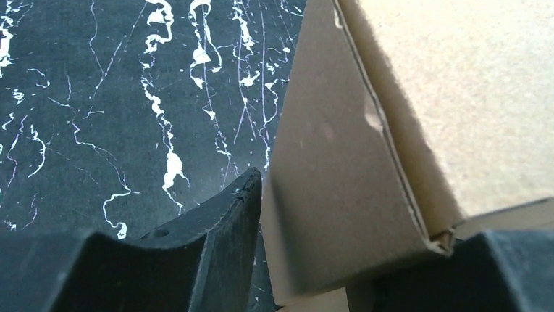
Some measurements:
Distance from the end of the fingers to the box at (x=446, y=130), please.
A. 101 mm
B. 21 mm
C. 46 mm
A
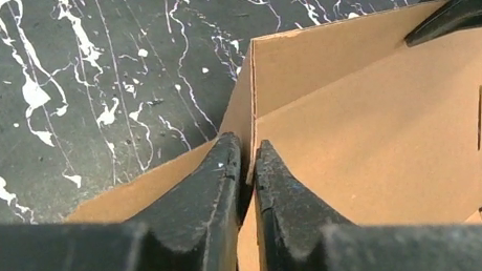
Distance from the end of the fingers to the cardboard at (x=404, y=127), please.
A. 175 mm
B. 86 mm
A
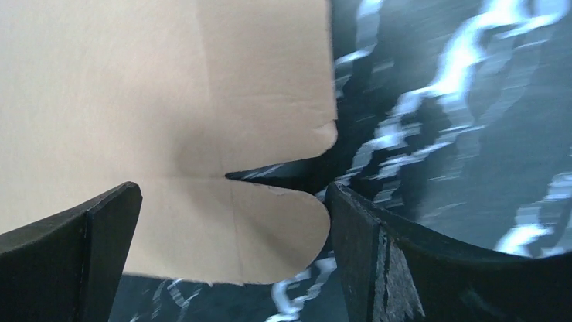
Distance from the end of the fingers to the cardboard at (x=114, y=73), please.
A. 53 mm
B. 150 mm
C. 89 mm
C
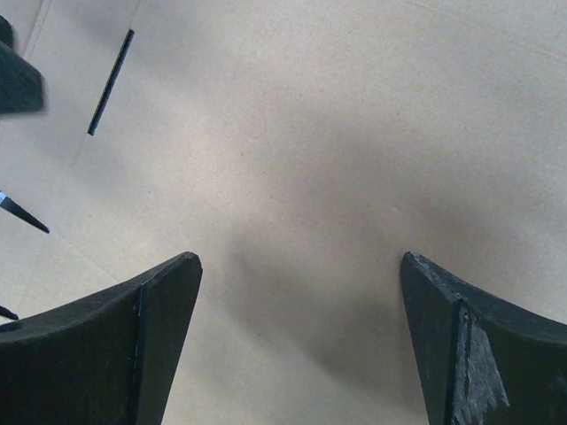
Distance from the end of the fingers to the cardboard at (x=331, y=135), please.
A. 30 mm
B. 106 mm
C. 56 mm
C
